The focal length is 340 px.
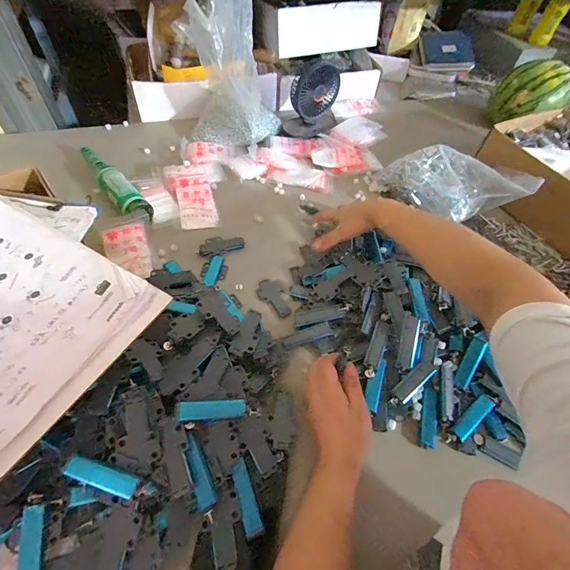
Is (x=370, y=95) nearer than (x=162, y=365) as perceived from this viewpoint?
No

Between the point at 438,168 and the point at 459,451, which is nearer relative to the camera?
the point at 459,451

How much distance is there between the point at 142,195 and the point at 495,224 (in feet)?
2.290

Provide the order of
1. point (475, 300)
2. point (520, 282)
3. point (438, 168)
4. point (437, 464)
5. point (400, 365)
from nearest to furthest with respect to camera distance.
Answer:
point (520, 282), point (475, 300), point (437, 464), point (400, 365), point (438, 168)

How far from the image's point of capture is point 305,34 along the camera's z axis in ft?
3.178

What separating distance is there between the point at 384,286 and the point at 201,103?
2.042 ft

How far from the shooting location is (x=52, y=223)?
471 mm

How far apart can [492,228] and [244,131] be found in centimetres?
55.1

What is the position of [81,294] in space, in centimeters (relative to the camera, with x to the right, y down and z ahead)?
(-23.5, 1.0, 39.5)

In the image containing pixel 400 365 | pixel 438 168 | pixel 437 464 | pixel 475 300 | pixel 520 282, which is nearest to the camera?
pixel 520 282

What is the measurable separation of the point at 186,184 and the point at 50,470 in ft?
1.605

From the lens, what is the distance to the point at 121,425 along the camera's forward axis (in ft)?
1.244

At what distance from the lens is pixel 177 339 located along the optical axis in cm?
44.7

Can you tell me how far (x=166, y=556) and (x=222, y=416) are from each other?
0.453 ft

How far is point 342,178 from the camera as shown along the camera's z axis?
735 millimetres

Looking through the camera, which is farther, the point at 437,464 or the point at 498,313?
the point at 437,464

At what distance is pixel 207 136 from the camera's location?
757 mm

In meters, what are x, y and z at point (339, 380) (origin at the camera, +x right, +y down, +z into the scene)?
(0.066, 0.115, 0.411)

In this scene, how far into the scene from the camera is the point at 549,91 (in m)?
0.814

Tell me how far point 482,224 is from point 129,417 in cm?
69.8

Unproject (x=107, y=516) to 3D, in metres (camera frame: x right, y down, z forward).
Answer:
(-0.180, 0.235, 0.354)

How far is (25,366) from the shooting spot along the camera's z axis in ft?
1.112

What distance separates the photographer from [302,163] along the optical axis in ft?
2.432
